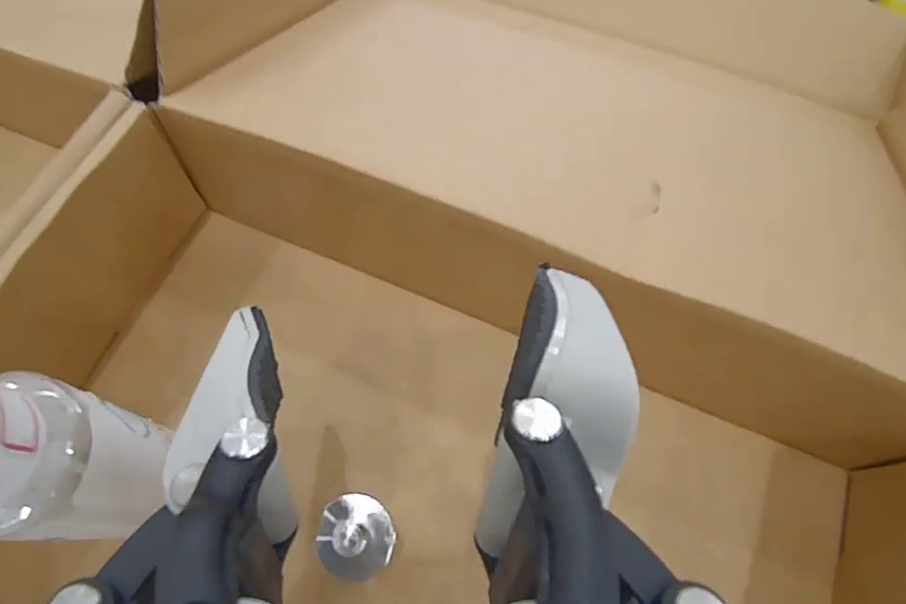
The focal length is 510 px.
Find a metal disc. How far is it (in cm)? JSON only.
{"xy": [357, 535], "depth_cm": 14.6}
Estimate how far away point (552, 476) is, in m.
0.08
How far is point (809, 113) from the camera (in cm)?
25.1
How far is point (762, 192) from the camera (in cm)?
19.5
